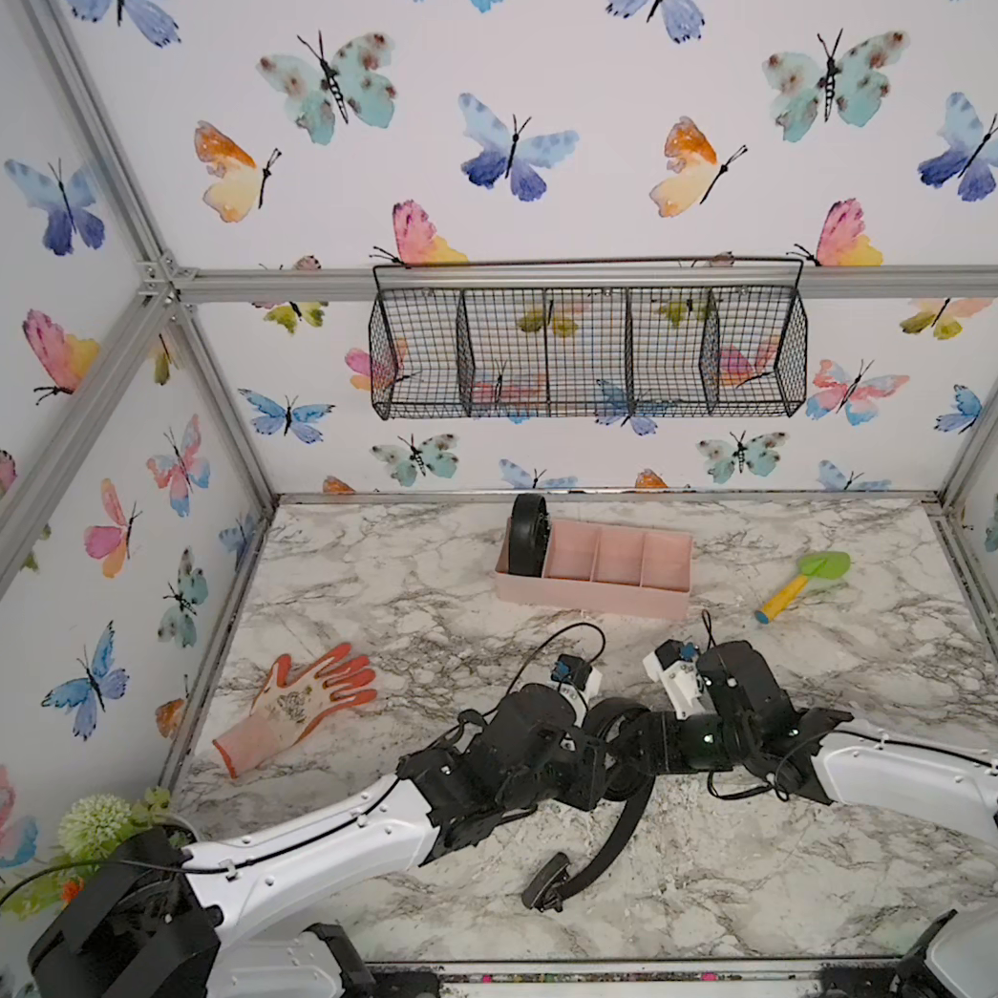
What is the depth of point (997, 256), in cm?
93.7
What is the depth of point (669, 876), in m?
0.844
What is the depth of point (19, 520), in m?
0.665
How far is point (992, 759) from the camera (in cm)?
52.1
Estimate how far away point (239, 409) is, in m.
1.125
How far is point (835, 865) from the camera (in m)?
0.854
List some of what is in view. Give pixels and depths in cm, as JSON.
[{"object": "pink compartment storage tray", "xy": [603, 566], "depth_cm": 114.4}, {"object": "green yellow toy shovel", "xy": [822, 566], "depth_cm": 111.7}]
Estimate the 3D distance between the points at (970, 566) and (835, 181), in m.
0.662
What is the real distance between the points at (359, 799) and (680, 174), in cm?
78.7
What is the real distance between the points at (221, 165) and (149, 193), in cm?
10.3
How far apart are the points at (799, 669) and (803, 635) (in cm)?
6.3
